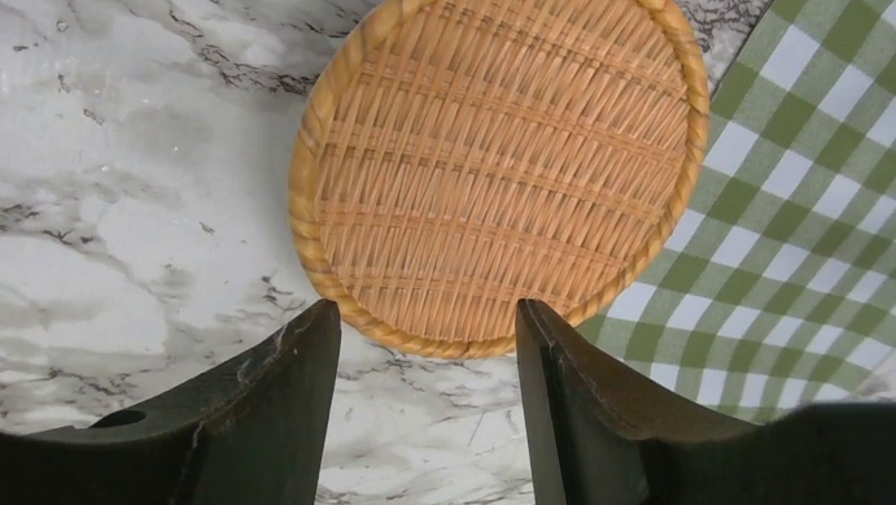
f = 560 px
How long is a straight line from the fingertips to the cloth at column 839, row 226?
approximately 31.2 cm
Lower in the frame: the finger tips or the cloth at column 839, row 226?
the finger tips
